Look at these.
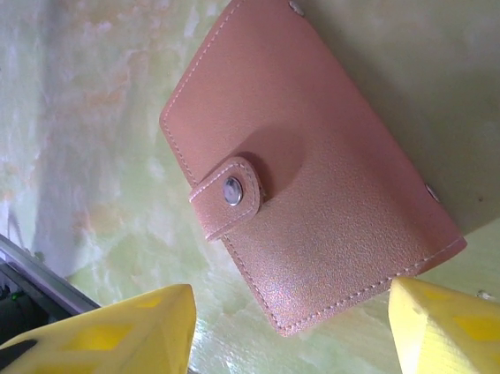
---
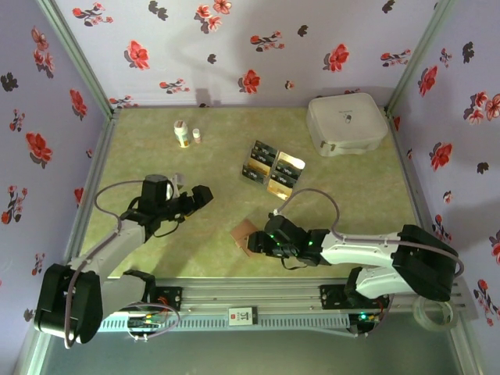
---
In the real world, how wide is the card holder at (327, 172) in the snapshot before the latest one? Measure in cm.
10.4 cm
